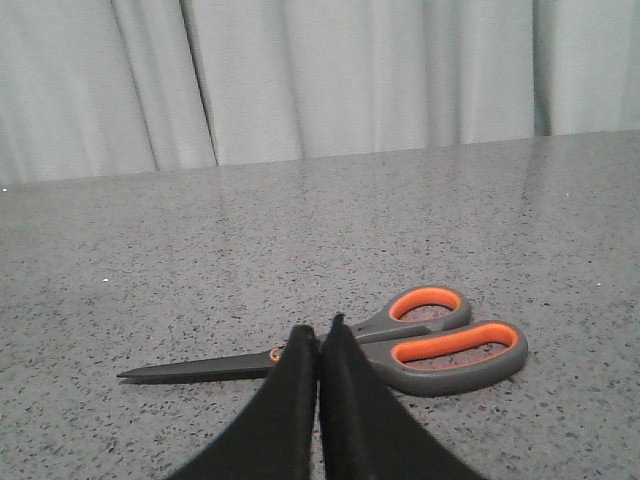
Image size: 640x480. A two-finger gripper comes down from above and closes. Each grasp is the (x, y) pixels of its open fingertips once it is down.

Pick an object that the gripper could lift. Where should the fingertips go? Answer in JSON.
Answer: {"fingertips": [[353, 335], [531, 345]]}

